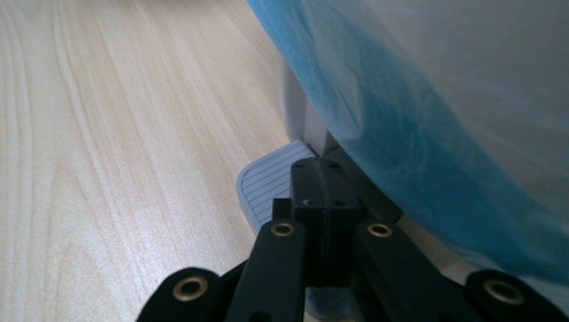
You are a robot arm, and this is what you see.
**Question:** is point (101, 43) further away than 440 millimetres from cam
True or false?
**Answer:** false

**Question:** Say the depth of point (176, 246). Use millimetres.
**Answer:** The depth is 113 millimetres.

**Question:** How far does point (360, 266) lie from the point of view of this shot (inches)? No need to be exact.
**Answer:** Point (360, 266) sits about 3 inches away.

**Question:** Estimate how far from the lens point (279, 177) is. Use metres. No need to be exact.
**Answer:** Depth: 0.12 metres.

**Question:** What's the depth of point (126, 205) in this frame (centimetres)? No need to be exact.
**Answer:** I'd estimate 12 centimetres.

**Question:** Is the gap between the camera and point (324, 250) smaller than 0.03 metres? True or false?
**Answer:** false

